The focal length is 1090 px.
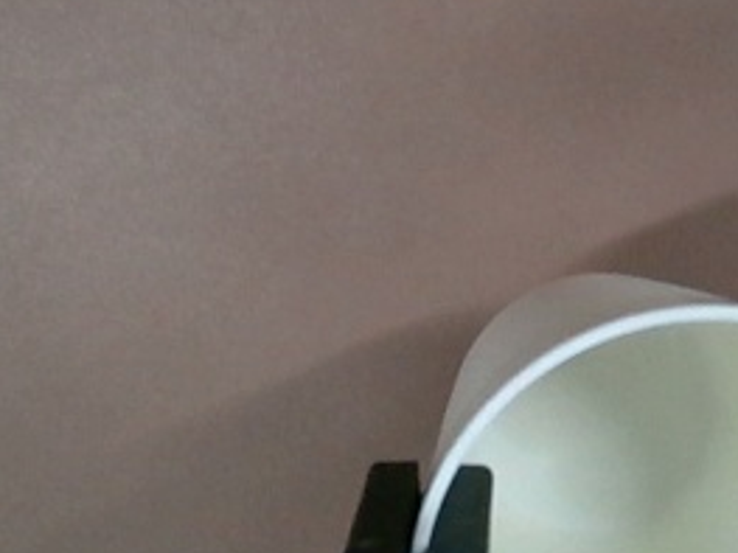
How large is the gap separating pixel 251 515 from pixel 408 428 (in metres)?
0.04

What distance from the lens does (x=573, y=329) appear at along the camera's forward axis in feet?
0.52

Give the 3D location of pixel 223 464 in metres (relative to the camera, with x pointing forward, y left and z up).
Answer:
(0.272, 0.034, -0.044)

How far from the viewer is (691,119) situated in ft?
0.81

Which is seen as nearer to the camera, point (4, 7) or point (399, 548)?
point (399, 548)

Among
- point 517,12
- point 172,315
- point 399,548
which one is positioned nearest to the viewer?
point 399,548

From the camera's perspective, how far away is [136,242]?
0.26 meters

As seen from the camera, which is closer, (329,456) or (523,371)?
(523,371)

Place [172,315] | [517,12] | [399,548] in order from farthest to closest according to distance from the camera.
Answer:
[172,315], [517,12], [399,548]

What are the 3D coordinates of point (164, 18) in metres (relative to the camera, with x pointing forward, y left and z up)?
(0.254, 0.047, 0.060)

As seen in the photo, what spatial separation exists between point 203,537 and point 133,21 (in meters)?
0.12

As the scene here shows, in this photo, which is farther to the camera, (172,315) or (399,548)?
(172,315)

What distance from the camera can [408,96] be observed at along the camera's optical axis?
252 millimetres

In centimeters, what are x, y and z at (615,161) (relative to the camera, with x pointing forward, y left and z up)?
(25.0, -5.8, 2.7)

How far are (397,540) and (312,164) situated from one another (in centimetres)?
12.9

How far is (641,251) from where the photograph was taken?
25.3cm

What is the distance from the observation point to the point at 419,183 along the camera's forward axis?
0.26 m

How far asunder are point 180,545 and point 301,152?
99mm

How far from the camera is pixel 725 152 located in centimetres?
24.7

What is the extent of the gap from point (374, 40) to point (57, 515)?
137mm

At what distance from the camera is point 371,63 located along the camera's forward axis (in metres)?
0.25

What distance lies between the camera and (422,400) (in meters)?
0.27

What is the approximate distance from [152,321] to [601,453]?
0.11m
